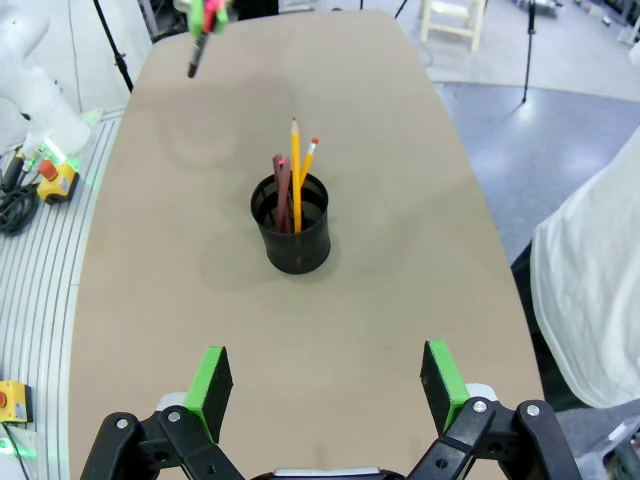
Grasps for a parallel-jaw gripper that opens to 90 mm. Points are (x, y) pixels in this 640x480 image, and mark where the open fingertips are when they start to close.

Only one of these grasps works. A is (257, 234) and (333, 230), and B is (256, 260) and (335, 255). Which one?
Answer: A

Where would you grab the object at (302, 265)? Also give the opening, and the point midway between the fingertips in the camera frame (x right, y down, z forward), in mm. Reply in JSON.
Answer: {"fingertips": [[254, 235], [331, 243]], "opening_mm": 85, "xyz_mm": [-30, -10, 394]}

